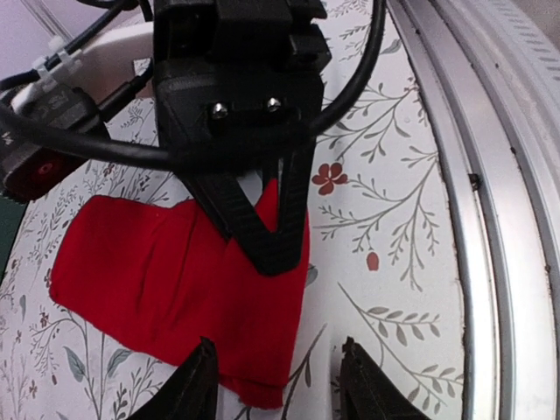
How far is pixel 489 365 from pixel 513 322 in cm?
2.0

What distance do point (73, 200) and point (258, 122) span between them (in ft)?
0.681

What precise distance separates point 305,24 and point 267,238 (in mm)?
83

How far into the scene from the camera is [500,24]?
16.2cm

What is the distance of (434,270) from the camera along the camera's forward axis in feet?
0.363

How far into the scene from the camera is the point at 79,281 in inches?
6.35

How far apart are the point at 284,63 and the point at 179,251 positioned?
0.112 metres

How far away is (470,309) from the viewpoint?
3.84 inches

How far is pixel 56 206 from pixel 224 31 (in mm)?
249

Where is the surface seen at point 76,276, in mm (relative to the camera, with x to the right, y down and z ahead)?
(-133, 46, 163)

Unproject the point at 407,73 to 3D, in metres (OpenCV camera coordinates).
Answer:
(0.084, -0.086, 0.168)

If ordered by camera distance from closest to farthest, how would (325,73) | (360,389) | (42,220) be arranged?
1. (360,389)
2. (325,73)
3. (42,220)

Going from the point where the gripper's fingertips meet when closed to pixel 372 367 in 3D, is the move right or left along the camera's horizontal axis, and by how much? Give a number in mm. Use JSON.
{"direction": "right", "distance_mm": 26}

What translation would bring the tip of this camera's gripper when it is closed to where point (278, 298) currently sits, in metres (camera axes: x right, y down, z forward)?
(0.000, -0.016, 0.018)

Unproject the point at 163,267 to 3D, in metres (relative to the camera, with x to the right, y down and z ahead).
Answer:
(-0.064, 0.034, 0.156)

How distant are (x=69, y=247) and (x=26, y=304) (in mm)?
93

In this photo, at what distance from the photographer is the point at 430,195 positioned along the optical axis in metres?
0.126

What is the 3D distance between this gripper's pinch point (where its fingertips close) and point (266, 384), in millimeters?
19

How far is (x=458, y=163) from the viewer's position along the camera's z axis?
0.128m

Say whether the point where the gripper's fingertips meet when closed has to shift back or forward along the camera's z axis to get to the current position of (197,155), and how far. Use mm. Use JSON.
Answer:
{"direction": "back", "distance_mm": 37}

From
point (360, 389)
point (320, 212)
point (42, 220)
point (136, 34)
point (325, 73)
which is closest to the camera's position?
point (360, 389)

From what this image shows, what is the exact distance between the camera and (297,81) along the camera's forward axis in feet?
0.369

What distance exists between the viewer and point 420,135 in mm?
143

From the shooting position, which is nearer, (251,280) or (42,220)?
(251,280)

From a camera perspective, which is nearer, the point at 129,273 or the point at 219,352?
the point at 219,352

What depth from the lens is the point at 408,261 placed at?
11.6cm
